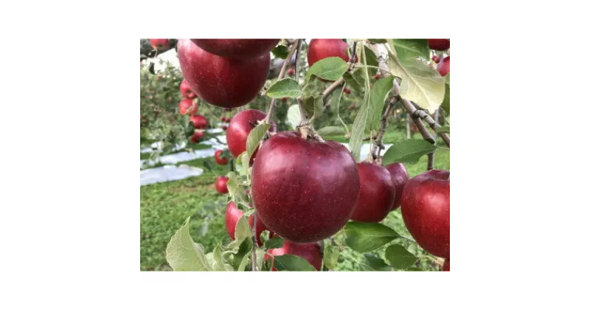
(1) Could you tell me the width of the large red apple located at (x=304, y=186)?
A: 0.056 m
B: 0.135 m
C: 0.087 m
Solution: C
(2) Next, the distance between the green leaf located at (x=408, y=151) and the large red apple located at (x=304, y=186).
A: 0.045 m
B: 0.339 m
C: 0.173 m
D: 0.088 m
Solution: C
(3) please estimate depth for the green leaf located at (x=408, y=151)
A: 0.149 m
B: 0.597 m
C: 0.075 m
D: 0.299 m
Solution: B
